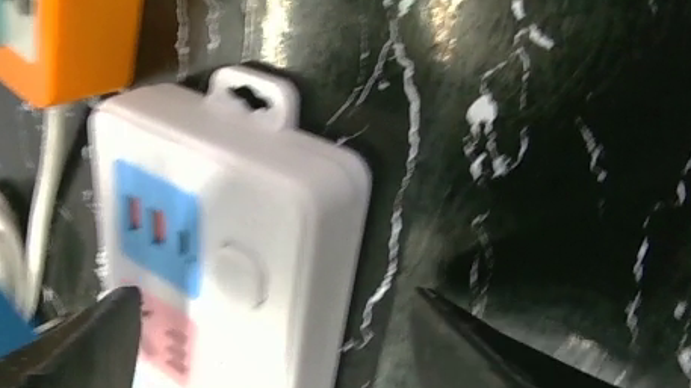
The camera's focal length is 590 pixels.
1. How far should the hand move laterally to line up with the power strip at (x=233, y=212) in millimetres?
Left 10mm.
2. Along the viewing direction, how far away is the power strip at (x=233, y=212)?
1. 144mm
2. 281mm
1
